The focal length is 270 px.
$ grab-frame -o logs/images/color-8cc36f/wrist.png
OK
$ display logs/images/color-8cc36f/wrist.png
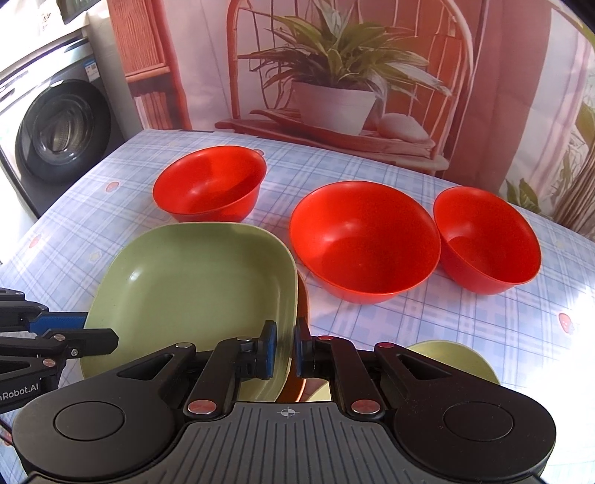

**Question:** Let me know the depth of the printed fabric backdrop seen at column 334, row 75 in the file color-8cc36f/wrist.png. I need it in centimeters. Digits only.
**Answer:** 38

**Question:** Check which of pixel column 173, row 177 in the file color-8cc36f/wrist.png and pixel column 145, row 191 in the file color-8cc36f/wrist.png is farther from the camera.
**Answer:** pixel column 145, row 191 in the file color-8cc36f/wrist.png

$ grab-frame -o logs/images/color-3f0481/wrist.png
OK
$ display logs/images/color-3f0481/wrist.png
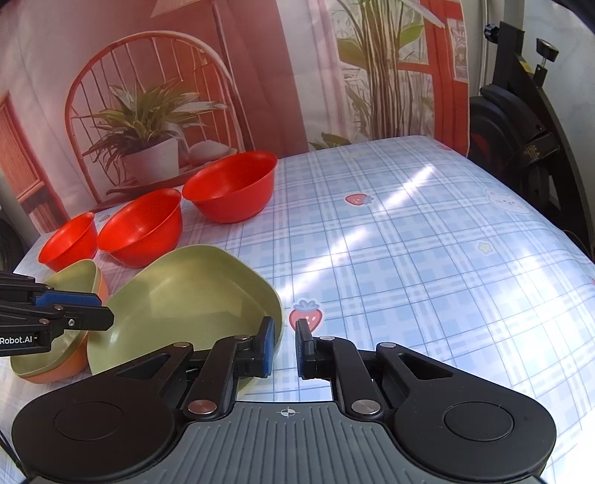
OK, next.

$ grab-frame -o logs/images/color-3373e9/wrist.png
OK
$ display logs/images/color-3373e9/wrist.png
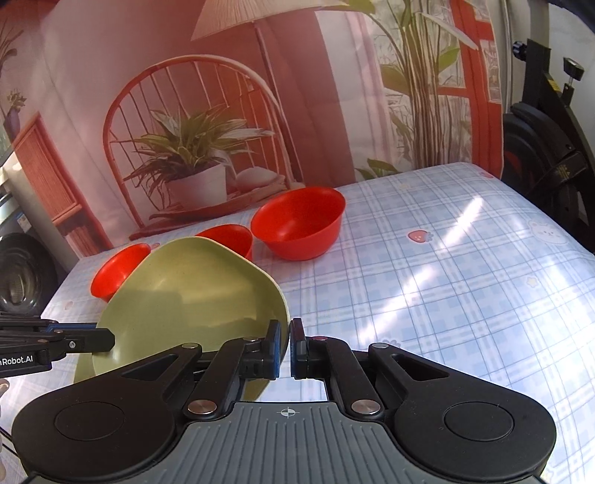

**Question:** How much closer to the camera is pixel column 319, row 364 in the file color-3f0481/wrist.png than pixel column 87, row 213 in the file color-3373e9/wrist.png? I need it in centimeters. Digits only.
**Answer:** 52

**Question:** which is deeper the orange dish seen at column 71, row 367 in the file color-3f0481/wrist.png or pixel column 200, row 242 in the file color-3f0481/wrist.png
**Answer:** pixel column 200, row 242 in the file color-3f0481/wrist.png

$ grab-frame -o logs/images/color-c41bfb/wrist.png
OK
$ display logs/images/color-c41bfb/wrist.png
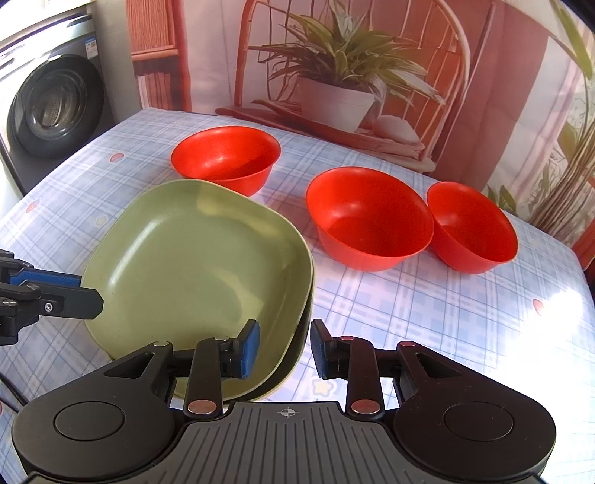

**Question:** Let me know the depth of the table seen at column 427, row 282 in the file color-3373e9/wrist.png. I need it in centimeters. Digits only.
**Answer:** 26

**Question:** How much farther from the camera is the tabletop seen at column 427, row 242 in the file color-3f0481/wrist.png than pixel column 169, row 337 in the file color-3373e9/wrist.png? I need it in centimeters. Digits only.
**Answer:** 5

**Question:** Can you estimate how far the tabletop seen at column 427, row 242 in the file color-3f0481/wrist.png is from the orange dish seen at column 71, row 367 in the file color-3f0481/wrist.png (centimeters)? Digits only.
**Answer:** 36

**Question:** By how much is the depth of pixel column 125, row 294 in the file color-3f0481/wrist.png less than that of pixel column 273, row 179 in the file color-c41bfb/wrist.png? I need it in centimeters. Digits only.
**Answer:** 14

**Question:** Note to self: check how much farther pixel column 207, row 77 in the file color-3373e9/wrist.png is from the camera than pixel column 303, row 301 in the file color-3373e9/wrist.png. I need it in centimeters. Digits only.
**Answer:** 14

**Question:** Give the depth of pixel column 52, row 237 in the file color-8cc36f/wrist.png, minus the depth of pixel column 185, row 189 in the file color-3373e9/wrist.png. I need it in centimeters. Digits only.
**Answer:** -28

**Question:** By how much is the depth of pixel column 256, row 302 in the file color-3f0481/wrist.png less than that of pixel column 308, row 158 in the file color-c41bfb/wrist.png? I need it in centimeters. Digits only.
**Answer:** 18

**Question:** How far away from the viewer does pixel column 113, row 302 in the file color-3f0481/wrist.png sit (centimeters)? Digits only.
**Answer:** 19

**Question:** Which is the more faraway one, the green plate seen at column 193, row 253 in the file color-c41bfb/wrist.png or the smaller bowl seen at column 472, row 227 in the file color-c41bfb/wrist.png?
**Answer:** smaller bowl

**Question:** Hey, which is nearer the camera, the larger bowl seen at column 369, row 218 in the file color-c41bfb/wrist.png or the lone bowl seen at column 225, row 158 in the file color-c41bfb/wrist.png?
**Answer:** larger bowl

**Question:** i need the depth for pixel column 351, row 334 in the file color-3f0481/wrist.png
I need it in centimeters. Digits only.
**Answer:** 19

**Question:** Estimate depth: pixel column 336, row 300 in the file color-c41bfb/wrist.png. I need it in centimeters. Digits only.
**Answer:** 24

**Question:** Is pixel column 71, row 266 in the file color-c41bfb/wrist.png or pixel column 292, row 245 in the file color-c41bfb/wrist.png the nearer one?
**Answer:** pixel column 292, row 245 in the file color-c41bfb/wrist.png

